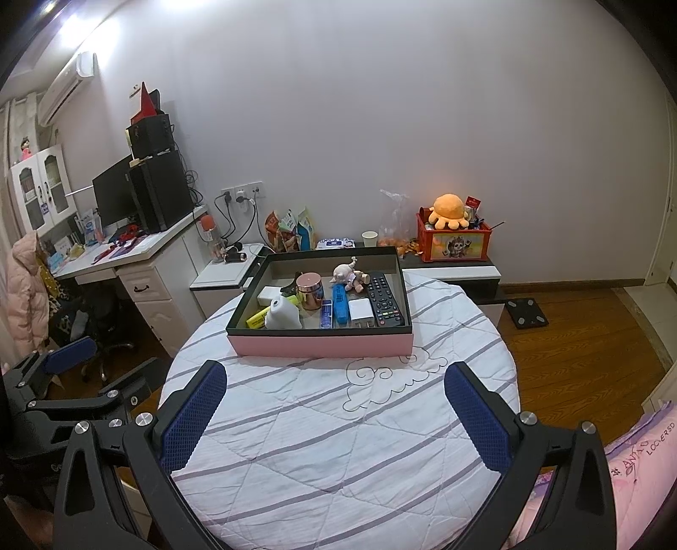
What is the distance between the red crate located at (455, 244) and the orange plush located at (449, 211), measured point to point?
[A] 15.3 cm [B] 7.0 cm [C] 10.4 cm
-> A
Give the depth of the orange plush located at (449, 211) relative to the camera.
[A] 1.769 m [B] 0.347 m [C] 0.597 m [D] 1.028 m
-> D
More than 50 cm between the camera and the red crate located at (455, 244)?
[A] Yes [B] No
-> A
